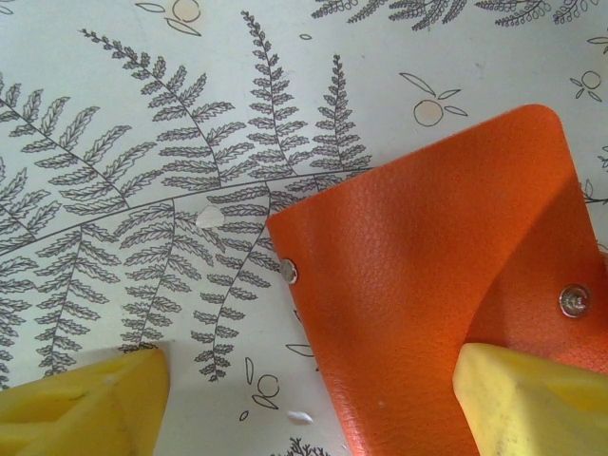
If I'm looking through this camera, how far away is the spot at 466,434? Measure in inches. About 3.5 inches
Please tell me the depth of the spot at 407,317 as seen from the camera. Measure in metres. About 0.089 metres
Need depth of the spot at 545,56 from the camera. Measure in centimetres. About 11.0 centimetres
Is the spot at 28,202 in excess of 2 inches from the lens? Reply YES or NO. YES
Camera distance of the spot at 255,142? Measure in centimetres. About 10.1 centimetres
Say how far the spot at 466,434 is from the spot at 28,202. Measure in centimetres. About 12.6 centimetres
